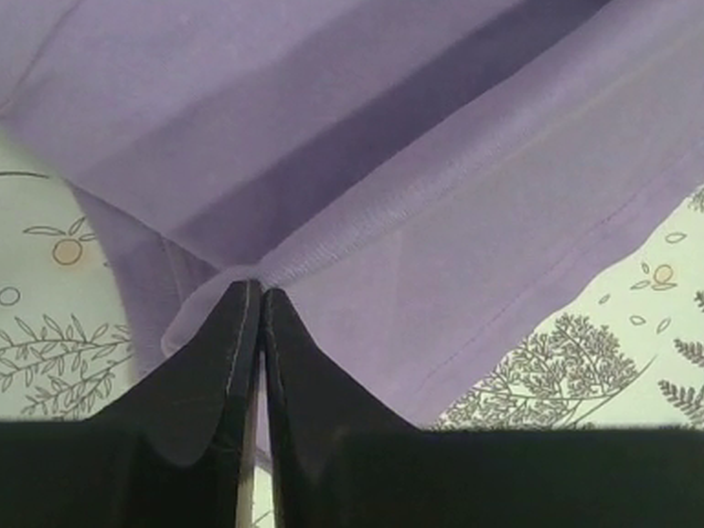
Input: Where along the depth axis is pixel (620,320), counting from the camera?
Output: 11.0in
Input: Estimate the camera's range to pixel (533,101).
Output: 8.5in
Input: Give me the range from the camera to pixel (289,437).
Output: 2.9in
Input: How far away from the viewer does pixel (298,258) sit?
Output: 6.0in
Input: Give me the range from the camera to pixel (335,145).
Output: 8.5in
